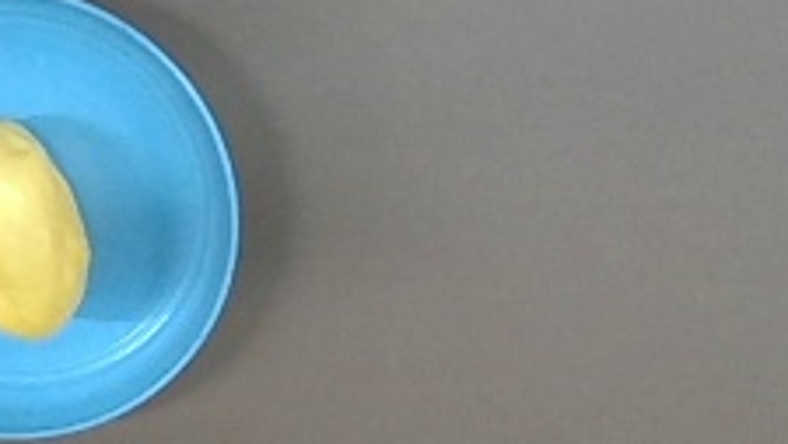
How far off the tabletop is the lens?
56.1 cm
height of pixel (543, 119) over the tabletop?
0.0 cm
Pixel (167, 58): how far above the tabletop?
2.2 cm
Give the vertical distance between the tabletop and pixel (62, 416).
2.0 cm
